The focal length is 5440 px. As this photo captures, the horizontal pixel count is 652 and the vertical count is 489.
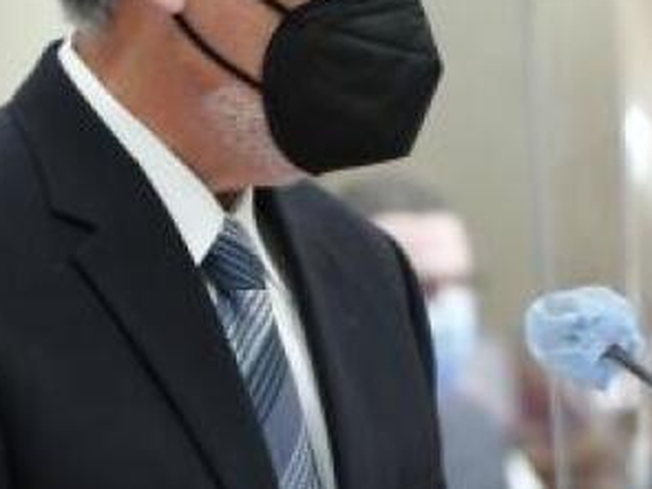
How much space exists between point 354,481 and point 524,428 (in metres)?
11.5

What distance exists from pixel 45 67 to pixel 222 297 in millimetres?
204

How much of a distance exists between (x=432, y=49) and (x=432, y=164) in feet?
73.9

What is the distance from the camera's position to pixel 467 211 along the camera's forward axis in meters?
28.0

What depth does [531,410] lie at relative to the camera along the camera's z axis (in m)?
16.1

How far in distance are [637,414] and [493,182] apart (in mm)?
16717

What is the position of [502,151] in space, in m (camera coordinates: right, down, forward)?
(0.92, -0.48, 28.34)

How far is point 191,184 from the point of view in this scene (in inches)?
148

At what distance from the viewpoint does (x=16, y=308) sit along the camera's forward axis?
3485 mm

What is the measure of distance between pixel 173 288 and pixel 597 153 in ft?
11.5

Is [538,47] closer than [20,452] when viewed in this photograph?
No

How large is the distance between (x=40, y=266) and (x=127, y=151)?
208 millimetres

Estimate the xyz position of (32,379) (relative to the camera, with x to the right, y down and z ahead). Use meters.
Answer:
(-0.19, 0.09, 3.44)

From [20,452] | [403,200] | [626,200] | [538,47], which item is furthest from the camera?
[403,200]

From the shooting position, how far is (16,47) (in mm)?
10123

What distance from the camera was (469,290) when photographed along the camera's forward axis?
34.5 ft

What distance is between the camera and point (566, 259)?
5.97 metres

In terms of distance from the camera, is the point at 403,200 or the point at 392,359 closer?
the point at 392,359

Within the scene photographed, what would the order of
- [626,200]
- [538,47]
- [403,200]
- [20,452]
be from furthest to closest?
[403,200], [626,200], [538,47], [20,452]

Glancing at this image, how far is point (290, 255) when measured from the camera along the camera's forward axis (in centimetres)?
396

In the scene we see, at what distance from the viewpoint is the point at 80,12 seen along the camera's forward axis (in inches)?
151

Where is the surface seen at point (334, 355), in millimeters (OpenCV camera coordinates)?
(6, 78, 3838)

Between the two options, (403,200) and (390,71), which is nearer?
(390,71)
